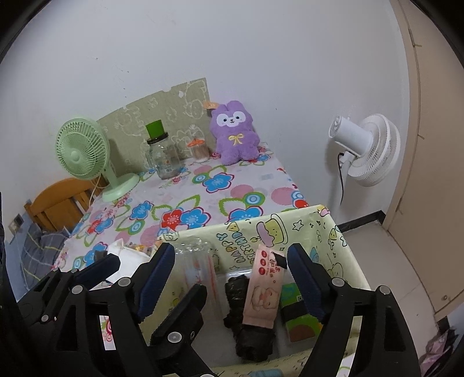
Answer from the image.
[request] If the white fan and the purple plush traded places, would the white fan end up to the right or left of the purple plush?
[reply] left
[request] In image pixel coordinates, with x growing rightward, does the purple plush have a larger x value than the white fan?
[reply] no
